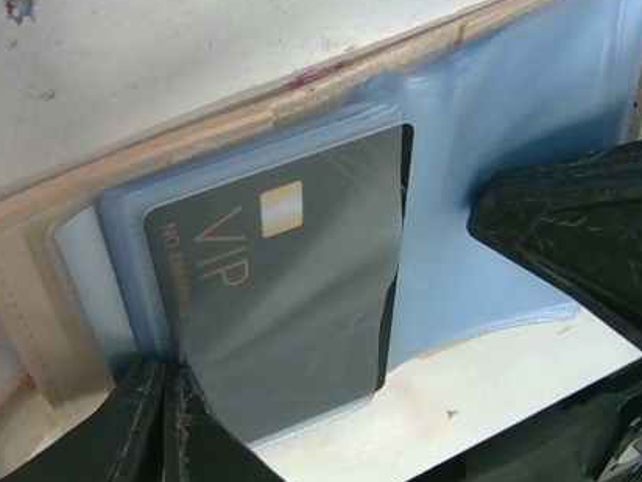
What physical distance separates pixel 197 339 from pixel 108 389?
24 millimetres

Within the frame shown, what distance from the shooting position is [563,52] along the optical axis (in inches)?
6.24

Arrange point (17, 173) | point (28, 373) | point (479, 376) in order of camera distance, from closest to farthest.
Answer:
point (17, 173), point (28, 373), point (479, 376)

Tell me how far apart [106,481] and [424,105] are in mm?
99

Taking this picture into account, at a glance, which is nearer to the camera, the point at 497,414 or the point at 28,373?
the point at 28,373

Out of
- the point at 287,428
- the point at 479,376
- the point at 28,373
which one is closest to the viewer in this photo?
the point at 28,373

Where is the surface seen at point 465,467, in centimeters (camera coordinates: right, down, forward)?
(6.3, 10.1, 30.9)

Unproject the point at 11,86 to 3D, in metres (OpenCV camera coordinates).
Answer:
(-0.047, -0.024, 0.098)

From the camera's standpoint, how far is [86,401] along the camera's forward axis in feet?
0.47

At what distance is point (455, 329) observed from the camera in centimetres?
20.7

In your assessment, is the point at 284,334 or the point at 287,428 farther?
the point at 287,428

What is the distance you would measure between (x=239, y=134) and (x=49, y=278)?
0.146 ft

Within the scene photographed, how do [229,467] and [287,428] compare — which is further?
[287,428]

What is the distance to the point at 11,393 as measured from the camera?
0.13 meters

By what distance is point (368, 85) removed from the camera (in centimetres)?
13.3

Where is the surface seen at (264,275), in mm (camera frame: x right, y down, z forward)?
(-12, 7, 143)

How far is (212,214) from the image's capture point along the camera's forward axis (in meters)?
0.13

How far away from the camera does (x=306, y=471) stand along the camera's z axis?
0.23 m

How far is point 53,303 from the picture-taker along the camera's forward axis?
0.405 ft

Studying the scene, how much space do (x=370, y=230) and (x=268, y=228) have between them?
0.03 m

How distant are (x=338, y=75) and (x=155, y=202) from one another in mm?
41

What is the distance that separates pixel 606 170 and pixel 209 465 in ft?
0.37

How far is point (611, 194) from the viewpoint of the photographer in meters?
0.15
